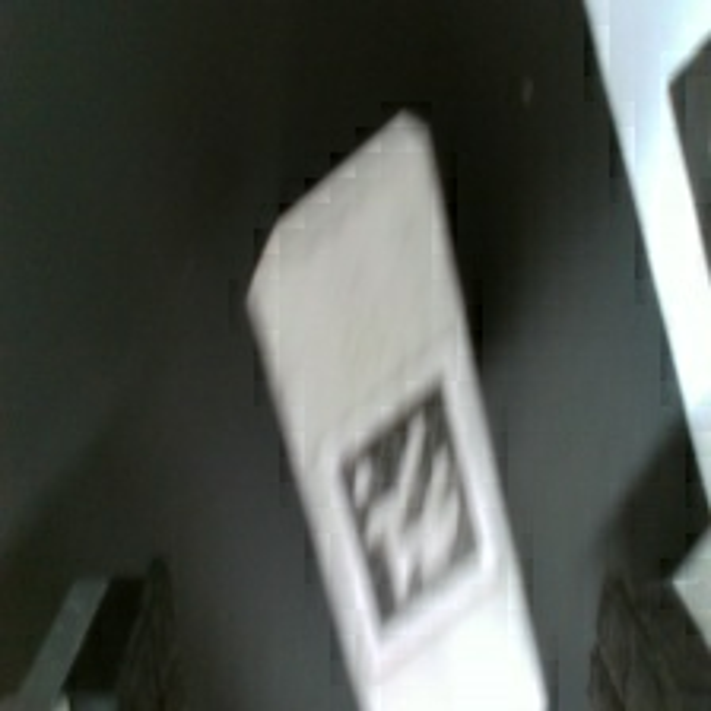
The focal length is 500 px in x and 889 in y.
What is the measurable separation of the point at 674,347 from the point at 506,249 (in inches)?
1.65

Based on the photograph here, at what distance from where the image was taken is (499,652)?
0.293 feet

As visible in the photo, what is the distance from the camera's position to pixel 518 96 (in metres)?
0.105

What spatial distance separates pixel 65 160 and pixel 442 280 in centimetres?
7.9

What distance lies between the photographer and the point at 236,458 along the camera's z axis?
115 mm

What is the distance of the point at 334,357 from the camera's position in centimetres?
8.0

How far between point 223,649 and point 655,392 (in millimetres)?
108

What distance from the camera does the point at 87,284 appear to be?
108 millimetres

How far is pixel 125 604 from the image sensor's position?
75 mm

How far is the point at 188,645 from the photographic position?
0.122 metres

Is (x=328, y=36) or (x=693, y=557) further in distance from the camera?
(x=693, y=557)

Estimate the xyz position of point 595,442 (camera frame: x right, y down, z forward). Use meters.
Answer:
(0.055, 0.012, 0.118)

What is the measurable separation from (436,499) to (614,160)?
2.37 inches

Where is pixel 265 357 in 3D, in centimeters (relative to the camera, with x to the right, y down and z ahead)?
(-2.1, 0.1, 11.2)

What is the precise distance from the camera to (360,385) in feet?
0.267

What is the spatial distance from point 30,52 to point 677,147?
13.5cm

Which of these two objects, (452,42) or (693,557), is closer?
(452,42)

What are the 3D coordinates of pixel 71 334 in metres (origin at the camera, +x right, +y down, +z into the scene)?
(-0.063, -0.002, 0.109)

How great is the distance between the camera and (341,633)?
4.85 inches

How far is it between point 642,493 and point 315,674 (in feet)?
0.272
